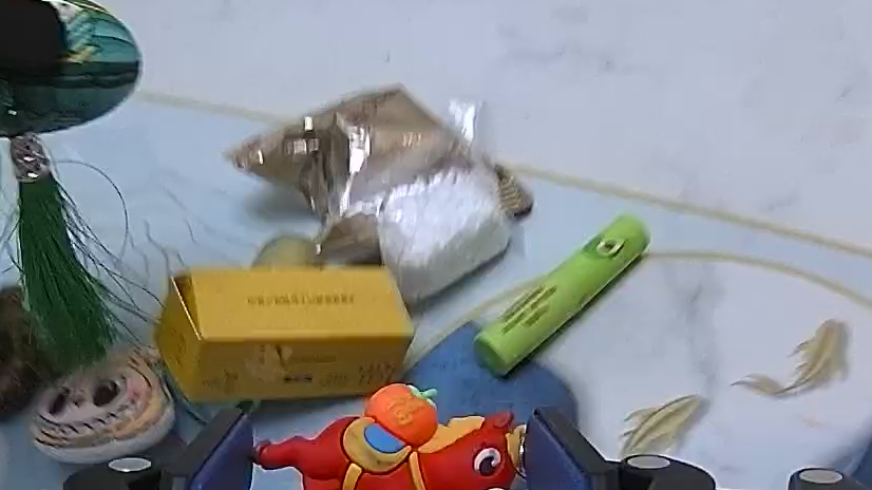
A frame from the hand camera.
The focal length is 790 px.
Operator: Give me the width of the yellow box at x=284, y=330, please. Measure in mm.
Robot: 43 millimetres, roughly.
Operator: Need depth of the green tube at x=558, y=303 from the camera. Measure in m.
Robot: That's 0.271 metres.
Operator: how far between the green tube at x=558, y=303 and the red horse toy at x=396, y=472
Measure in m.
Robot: Close to 0.144 metres.
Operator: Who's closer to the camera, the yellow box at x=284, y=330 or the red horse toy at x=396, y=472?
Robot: The nearer one is the red horse toy.
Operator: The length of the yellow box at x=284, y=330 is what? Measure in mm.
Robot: around 85 millimetres
